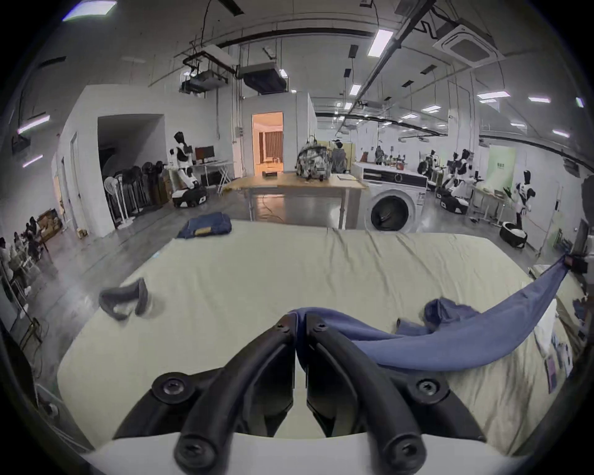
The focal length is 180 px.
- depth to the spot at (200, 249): 0.66 meters.
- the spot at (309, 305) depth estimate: 0.45 meters.
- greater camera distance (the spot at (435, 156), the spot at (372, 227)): The spot at (435, 156).
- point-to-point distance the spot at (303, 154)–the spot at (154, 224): 2.94 meters.
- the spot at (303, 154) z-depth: 1.23 meters.
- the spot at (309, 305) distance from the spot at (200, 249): 0.50 meters.
